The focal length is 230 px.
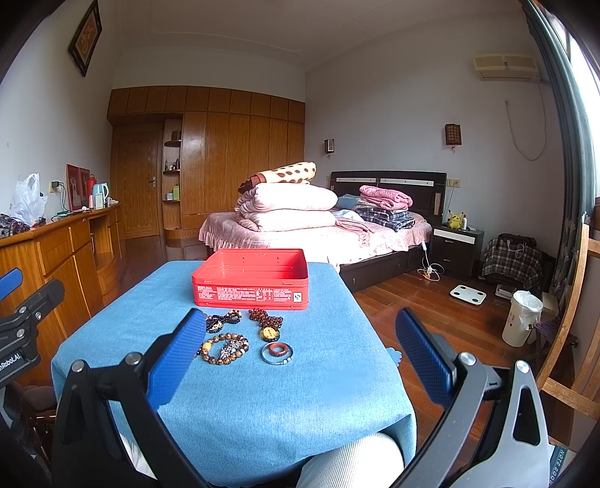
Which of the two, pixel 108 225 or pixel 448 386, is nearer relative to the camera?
pixel 448 386

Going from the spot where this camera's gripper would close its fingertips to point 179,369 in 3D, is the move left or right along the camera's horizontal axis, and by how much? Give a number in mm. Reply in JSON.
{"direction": "left", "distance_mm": 52}

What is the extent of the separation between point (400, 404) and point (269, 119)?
427.0cm

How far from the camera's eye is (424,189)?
2335 millimetres

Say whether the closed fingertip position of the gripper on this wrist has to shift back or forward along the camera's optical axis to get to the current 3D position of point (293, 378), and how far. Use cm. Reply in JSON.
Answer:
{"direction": "forward", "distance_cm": 14.4}

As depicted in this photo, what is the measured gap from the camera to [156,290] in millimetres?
501

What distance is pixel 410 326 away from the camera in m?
0.089

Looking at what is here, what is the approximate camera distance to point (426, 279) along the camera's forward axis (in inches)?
74.18

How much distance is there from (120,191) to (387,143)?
4.269m

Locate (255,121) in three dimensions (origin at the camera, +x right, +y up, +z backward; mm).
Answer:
(-792, 2145, -3523)

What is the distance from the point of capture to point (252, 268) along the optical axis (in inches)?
26.26

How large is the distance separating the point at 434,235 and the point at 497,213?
30.59 inches

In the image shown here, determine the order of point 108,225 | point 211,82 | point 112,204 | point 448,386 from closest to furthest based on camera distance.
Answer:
1. point 448,386
2. point 108,225
3. point 112,204
4. point 211,82

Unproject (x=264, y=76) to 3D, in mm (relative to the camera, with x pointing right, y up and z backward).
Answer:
(-672, 3092, -3338)

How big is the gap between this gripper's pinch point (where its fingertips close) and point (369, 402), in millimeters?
205

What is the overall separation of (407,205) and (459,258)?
2.355 feet

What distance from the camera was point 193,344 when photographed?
0.303ft

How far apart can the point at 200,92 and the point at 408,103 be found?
3130 millimetres

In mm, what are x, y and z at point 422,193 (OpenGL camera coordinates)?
(1410, 614, -2367)

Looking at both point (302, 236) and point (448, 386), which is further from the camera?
point (302, 236)

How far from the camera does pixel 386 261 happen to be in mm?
1800

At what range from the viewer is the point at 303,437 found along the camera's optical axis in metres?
0.188

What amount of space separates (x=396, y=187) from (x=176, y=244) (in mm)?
3317

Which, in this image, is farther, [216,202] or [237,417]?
[216,202]

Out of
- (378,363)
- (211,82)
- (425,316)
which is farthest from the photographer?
(211,82)

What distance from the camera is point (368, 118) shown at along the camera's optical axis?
2.852m

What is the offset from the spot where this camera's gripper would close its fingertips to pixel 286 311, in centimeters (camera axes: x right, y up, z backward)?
(-3.1, -9.5, -32.4)
